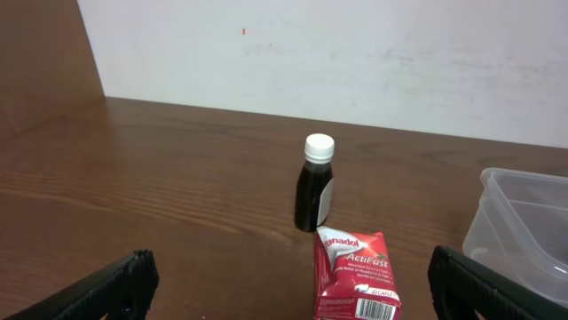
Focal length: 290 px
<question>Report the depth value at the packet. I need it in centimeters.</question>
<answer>23.8 centimeters</answer>
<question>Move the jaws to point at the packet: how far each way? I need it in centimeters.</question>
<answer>right 5.9 centimeters and down 12.7 centimeters</answer>
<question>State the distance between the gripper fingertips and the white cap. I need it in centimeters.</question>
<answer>20.9 centimeters</answer>
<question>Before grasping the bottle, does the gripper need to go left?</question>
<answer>no</answer>
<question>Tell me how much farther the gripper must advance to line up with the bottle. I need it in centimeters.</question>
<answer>19.6 centimeters</answer>
